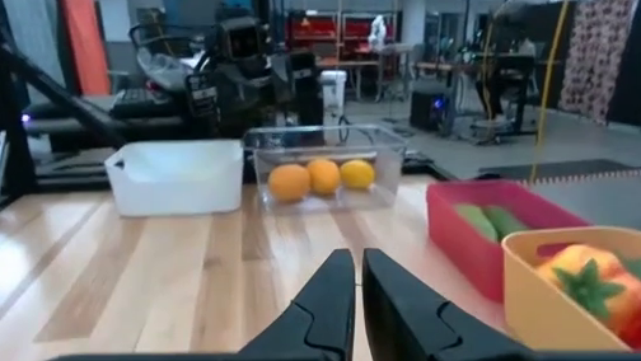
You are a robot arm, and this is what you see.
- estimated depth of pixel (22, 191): 28.7 inches.
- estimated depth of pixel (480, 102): 185.0 inches.
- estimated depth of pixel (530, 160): 150.3 inches.
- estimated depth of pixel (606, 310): 11.0 inches.
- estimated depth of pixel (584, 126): 202.9 inches.
